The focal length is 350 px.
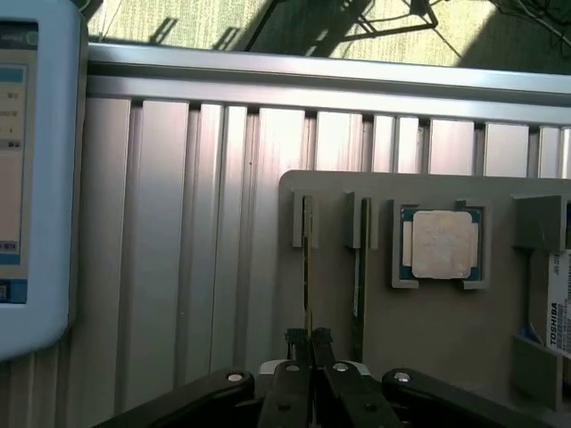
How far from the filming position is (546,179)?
0.242m

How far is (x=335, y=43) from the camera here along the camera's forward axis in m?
1.081

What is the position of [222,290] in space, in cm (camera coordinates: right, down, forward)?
(-4.2, 4.9, 23.8)

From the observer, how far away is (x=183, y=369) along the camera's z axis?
0.237 m

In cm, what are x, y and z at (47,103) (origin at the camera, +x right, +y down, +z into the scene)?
(-13.7, -6.7, 20.1)

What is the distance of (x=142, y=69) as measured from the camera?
9.37 inches

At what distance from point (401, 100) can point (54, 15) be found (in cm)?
22.2

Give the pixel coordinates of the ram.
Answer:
[308, 267]

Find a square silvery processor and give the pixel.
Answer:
[442,242]

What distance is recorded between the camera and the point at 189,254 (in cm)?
23.9

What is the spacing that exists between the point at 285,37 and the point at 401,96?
3.151 ft

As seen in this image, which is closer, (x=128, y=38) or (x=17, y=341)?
(x=17, y=341)

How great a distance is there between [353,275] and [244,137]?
0.392 feet

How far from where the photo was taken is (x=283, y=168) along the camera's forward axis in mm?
241

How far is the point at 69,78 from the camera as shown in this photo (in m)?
0.203

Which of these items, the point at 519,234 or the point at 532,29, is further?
the point at 532,29

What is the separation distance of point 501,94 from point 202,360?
11.01 inches

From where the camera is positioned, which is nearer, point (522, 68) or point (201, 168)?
point (201, 168)

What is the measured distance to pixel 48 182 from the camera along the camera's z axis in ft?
0.661

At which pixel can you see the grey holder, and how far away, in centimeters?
[446,340], 23.7 centimeters
